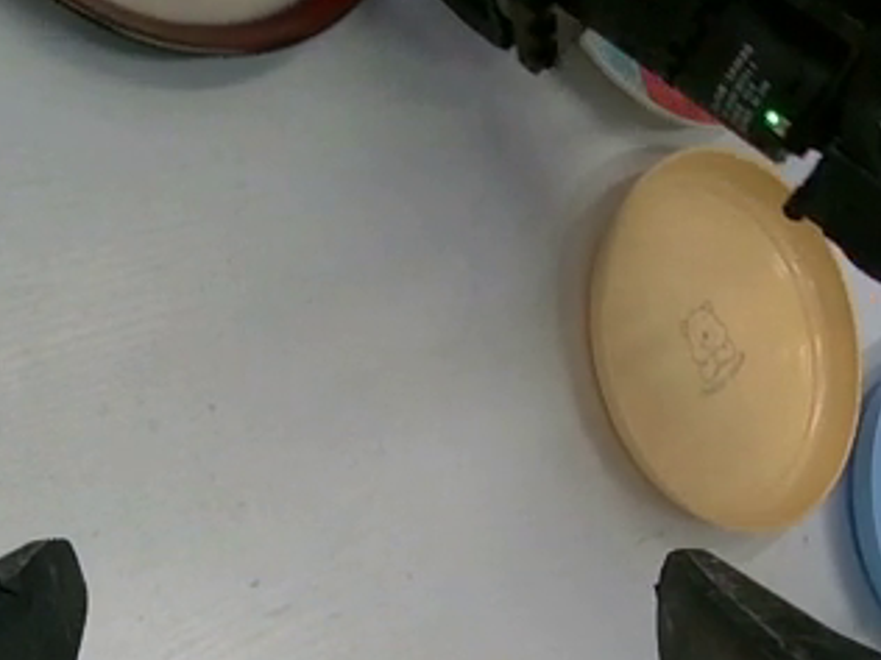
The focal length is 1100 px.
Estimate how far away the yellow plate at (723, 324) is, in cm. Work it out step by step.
True span: about 19.7 cm
Edge pixels: (726, 154), (726, 527)
Apparent span = 527 - 154 = 373 px
Distance = focal length * true span / apparent span = 1100 * 19.7 / 373 = 58.1 cm
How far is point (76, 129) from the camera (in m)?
0.399
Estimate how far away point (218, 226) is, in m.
0.429
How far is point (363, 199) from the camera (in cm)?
46.8
